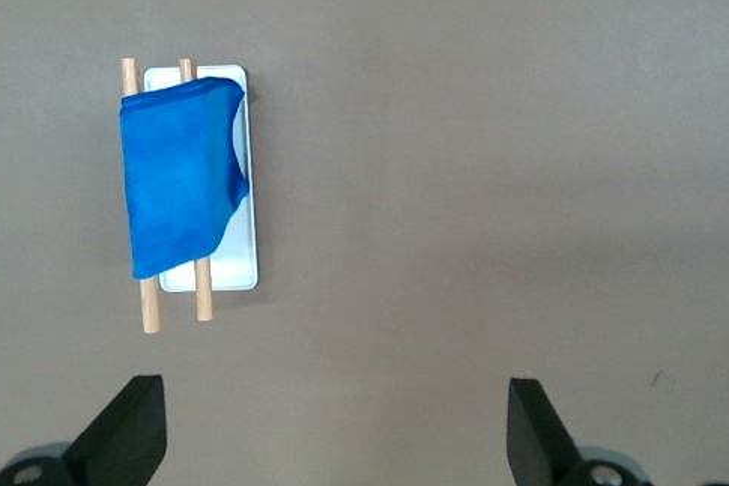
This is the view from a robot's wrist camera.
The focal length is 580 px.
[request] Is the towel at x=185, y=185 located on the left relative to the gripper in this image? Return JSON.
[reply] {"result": true}
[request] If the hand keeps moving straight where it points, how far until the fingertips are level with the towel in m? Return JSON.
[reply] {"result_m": 0.354}
